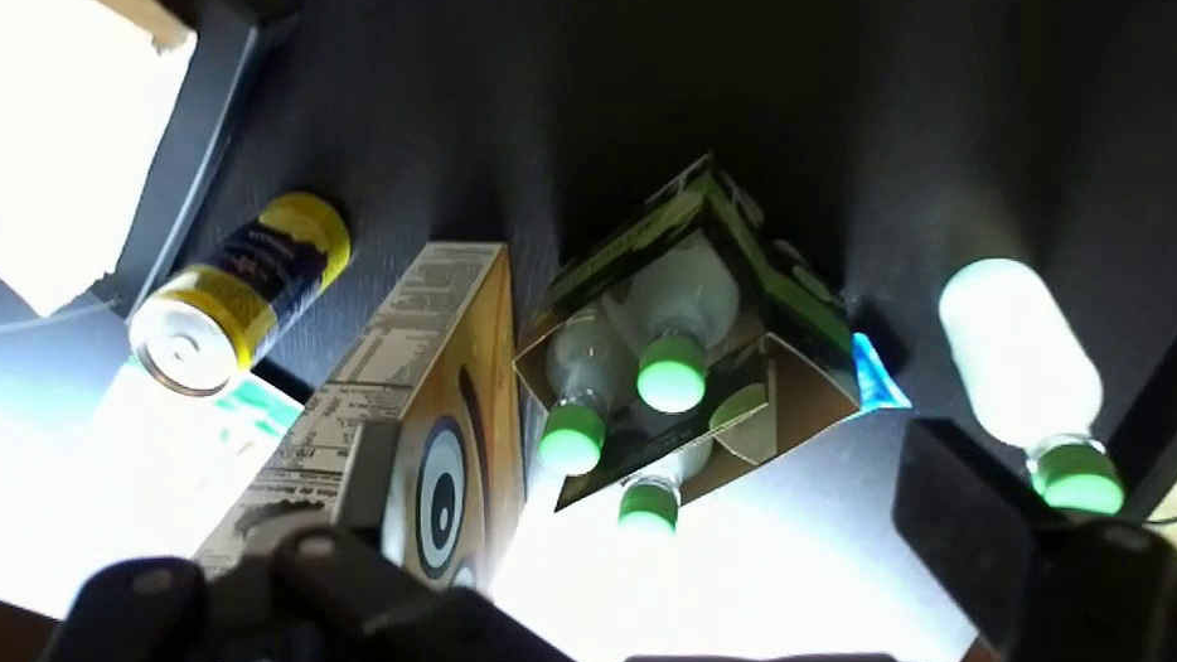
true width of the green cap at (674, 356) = 2.4cm
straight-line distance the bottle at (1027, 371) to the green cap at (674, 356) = 15.8cm
